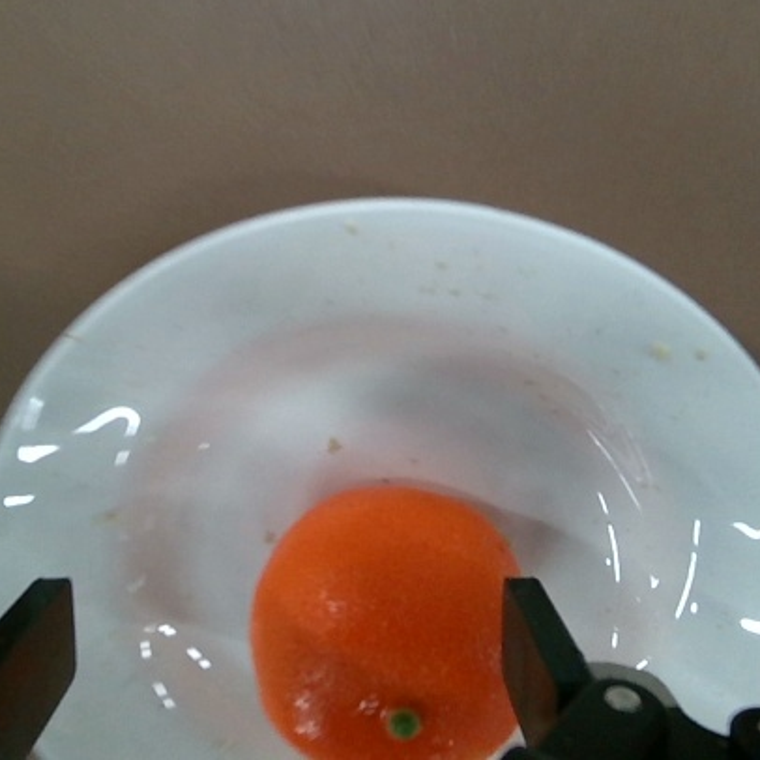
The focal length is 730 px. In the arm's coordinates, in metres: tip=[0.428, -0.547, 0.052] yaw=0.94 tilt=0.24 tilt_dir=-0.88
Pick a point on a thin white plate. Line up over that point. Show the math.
Thin white plate: at (476, 352)
Spot straight below the gripper: (294, 566)
Offset right in the image: about 0.046 m
Offset up in the image: about 0.041 m
Image right, in the arm's axes = (cos(yaw), sin(yaw)) = (cos(0.94), sin(0.94)) = (0.590, 0.808)
Image up, in the arm's axes = (-sin(yaw), cos(yaw)) = (-0.808, 0.590)
Move = offset right * image right + offset up * image up = 0.046 * (0.590, 0.808) + 0.041 * (-0.808, 0.590) = (-0.006, 0.061) m
Target = tip + move = (0.428, -0.547) + (-0.006, 0.061) = (0.422, -0.486) m
Length of the move = sqrt((-0.006)^2 + 0.061^2) = 0.061 m
Lined up before the move (within 0.02 m)? 0.061 >= 0.02, so no
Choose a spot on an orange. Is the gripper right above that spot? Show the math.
Orange: at (377, 596)
Spot straight below the gripper: (294, 566)
Offset right in the image: about 0.019 m
Offset up in the image: about -0.001 m
Image right, in the arm's axes = (cos(yaw), sin(yaw)) = (cos(0.94), sin(0.94)) = (0.590, 0.808)
Image up, in the arm's axes = (-sin(yaw), cos(yaw)) = (-0.808, 0.590)
Move = offset right * image right + offset up * image up = 0.019 * (0.590, 0.808) + (-0.001) * (-0.808, 0.590) = (0.012, 0.015) m
Target = tip + move = (0.428, -0.547) + (0.012, 0.015) = (0.440, -0.532) m
Length of the move = sqrt(0.012^2 + 0.015^2) = 0.019 m
Lined up (within 0.02 m)? 0.019 < 0.02, so yes
